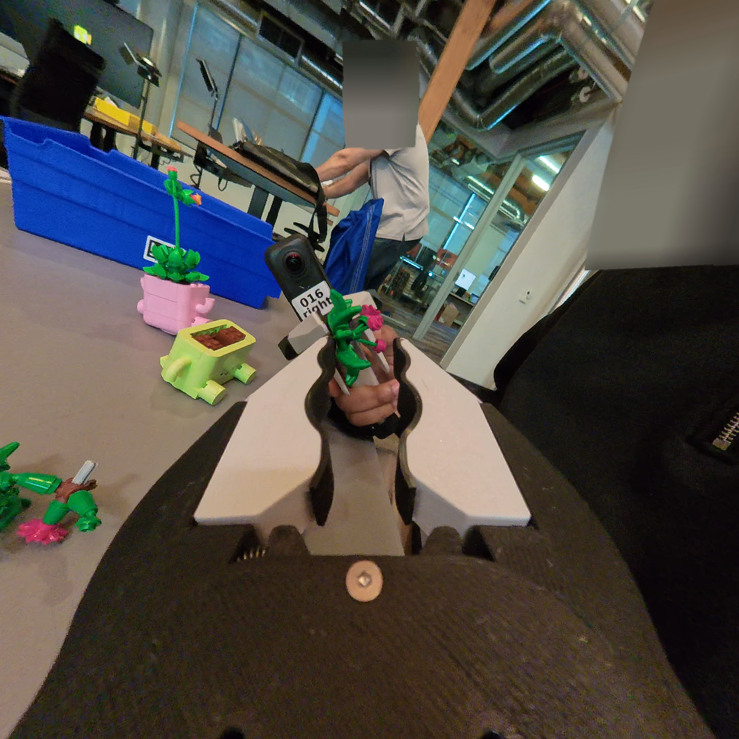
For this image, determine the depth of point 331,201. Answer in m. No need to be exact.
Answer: 4.8
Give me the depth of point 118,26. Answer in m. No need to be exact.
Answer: 3.9
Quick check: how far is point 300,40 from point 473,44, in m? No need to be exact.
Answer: 4.0
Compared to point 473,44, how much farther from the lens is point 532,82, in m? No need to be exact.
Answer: 0.5
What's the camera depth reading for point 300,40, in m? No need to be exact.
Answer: 4.7
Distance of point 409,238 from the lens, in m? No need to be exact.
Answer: 1.9
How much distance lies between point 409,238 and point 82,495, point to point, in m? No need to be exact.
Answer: 2.0
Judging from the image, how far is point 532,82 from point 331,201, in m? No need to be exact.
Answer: 2.9
